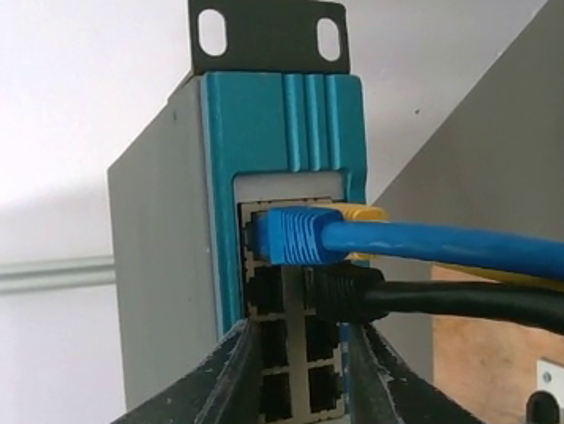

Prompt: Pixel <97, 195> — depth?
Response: 635 millimeters

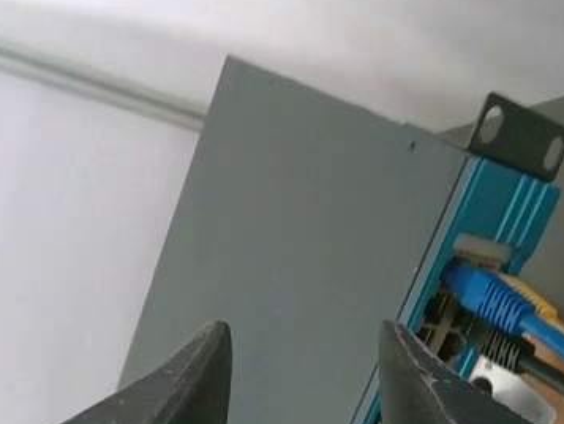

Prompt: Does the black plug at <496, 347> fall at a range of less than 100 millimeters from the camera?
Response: nope

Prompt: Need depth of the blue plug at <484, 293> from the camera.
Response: 196 millimeters

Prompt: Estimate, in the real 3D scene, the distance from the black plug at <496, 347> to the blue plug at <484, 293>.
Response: 19 millimeters

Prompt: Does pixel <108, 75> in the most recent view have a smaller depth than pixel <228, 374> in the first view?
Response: nope

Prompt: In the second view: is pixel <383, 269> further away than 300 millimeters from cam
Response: nope

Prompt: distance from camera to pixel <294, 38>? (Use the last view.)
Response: 591 millimeters

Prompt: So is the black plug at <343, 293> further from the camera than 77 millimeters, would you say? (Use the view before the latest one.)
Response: yep

